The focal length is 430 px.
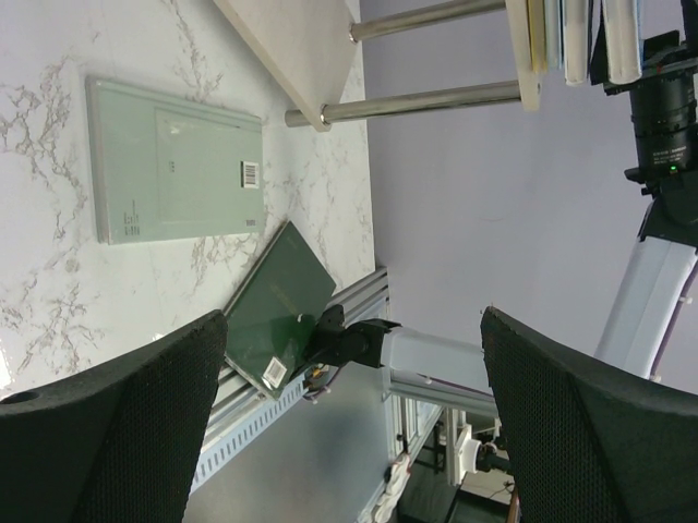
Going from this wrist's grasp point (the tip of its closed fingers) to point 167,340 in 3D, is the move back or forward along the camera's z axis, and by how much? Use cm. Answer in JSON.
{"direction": "back", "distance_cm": 3.7}

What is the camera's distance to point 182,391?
4.32 inches

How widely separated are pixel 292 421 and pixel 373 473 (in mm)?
391

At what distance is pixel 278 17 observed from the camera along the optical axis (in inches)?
20.11

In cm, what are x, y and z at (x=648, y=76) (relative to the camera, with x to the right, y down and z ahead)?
(29.1, -18.5, 42.0)

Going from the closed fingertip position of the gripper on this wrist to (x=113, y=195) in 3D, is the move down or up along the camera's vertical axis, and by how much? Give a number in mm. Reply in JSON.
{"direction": "up", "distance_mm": 82}

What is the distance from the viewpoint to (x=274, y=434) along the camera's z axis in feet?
2.135

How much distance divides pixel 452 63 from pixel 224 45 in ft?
1.438

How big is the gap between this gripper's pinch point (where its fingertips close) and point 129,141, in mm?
361

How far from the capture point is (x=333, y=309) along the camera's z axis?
758 millimetres

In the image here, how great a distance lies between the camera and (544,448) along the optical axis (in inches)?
3.84

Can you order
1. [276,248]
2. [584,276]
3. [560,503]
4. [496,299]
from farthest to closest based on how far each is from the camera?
[496,299], [584,276], [276,248], [560,503]

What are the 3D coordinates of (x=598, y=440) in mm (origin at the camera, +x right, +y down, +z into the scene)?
(44, 32, 76)

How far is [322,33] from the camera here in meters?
0.589

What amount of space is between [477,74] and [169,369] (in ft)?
2.632

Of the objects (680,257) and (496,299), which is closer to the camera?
(680,257)

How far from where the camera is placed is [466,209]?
84.1 centimetres

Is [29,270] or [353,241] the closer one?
[29,270]

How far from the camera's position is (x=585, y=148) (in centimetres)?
71.8

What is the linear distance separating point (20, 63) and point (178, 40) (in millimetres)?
167

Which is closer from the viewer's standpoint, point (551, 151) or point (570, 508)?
point (570, 508)

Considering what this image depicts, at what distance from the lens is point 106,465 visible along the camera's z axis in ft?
0.253

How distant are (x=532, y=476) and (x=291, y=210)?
58.7 cm

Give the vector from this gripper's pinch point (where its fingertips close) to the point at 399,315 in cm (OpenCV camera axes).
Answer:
(10.2, 10.2, 82.9)

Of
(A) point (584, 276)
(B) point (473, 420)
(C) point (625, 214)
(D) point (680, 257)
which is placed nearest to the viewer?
(D) point (680, 257)

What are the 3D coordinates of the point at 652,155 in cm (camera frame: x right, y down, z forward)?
(32.2, -11.7, 45.7)

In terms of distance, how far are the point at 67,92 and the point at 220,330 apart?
356 mm
